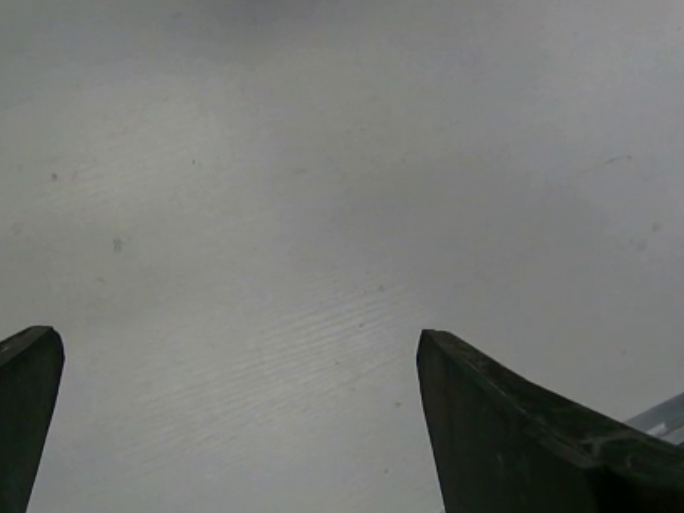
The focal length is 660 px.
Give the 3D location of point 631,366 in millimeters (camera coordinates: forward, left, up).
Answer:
(439, -182, -70)

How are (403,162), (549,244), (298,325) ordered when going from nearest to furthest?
(298,325)
(403,162)
(549,244)

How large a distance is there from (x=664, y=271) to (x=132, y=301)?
1.108 ft

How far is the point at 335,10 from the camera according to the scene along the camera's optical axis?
1.223 ft

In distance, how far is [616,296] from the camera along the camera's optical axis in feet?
1.431

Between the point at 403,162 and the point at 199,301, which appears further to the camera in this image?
the point at 403,162

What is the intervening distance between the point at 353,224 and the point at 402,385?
0.096 metres

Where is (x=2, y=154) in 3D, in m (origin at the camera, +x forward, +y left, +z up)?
(0.306, 0.167, 0.051)

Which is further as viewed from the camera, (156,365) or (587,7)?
(587,7)

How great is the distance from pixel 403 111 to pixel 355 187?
54 millimetres

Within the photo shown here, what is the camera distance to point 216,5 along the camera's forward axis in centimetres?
34.8

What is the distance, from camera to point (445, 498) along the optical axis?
13.3 cm

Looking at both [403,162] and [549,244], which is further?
[549,244]

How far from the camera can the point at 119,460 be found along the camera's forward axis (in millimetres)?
322

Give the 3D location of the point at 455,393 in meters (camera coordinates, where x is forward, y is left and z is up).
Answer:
(0.125, -0.021, -0.025)

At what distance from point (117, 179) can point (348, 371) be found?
16.3 cm

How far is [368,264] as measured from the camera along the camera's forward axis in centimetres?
37.5

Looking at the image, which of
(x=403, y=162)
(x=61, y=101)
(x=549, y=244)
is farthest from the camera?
(x=549, y=244)

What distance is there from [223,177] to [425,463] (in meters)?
0.200

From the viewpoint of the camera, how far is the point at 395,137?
384 millimetres

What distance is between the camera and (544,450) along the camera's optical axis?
87mm

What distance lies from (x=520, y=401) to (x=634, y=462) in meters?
0.025

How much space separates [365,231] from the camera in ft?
1.232
